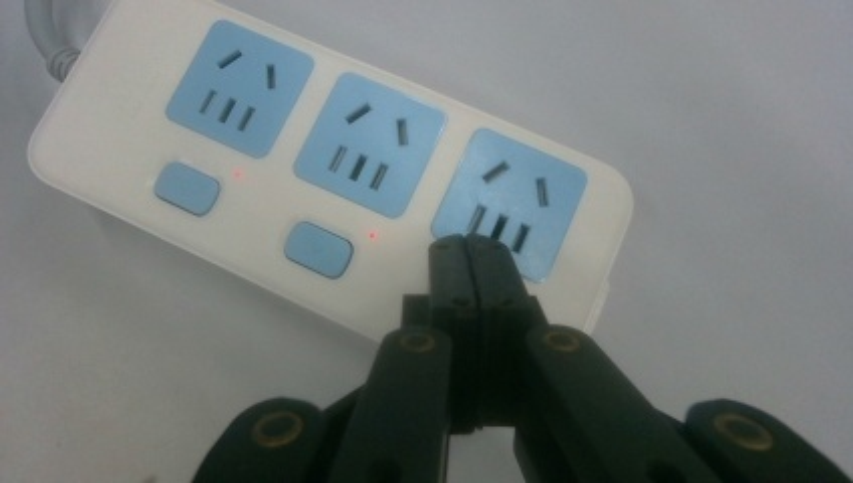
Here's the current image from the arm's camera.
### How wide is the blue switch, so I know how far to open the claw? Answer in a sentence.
My estimate is 1.1 cm.

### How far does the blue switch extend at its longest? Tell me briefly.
1.9 cm end to end.

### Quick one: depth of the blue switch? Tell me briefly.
About 12.0 cm from the camera.

